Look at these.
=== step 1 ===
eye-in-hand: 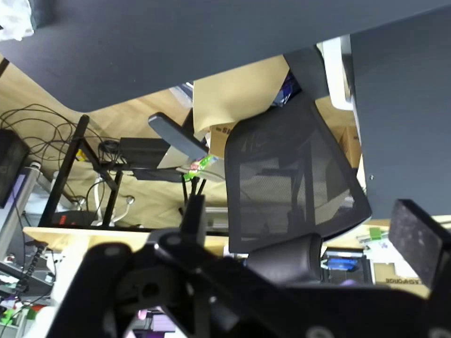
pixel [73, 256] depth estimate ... 2031mm.
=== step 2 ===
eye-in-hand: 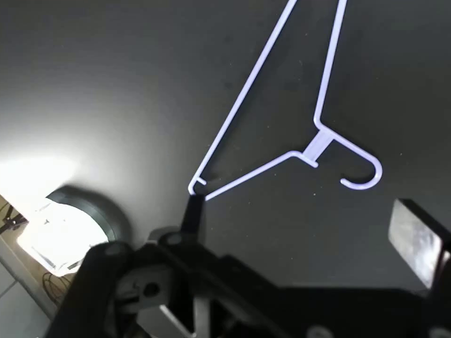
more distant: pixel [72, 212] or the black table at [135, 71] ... Pixel [72, 212].
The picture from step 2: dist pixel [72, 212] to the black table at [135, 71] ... 334mm.
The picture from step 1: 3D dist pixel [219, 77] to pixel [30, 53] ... 540mm.
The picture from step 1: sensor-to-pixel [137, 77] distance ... 852mm.
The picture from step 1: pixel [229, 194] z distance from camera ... 1273mm.
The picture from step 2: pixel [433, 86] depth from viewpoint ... 348mm.
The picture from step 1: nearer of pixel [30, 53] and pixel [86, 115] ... Pixel [30, 53].
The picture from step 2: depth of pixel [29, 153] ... 647mm.
